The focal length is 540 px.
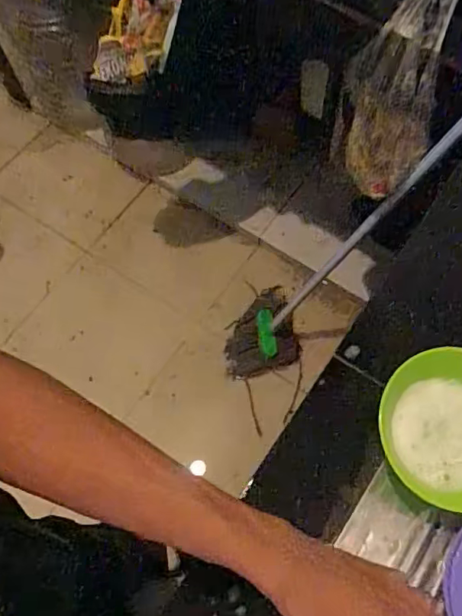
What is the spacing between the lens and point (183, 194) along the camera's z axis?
1590 mm

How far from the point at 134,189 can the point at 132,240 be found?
15.0cm

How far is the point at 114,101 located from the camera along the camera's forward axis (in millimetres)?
1199

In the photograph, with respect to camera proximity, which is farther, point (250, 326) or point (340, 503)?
point (250, 326)

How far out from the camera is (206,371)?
142.6 centimetres

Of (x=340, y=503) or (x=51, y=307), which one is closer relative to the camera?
(x=340, y=503)

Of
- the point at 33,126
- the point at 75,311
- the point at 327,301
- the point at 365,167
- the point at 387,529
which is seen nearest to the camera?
the point at 387,529

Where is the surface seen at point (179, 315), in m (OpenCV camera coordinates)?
(-0.143, 0.023, 1.521)

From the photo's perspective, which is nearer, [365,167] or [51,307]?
[365,167]

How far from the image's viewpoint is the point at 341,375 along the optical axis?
575 millimetres

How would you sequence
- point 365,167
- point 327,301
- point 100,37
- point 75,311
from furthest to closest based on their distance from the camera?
point 75,311 → point 327,301 → point 100,37 → point 365,167

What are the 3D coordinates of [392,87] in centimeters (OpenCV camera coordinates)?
(24.4, -33.0, 80.9)

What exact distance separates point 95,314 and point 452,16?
1.142 meters

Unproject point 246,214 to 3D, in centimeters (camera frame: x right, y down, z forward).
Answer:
(4.6, -26.4, 154.1)

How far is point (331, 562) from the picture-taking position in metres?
0.362

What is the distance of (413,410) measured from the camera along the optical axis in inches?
20.48

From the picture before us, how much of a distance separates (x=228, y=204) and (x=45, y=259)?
0.550 m

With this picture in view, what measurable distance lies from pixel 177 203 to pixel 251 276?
323mm

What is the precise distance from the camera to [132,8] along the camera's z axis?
0.943 metres

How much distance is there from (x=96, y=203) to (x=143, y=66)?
0.611 meters

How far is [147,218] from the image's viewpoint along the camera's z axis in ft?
5.265

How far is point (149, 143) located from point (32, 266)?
0.481 meters

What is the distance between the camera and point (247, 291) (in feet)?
4.870
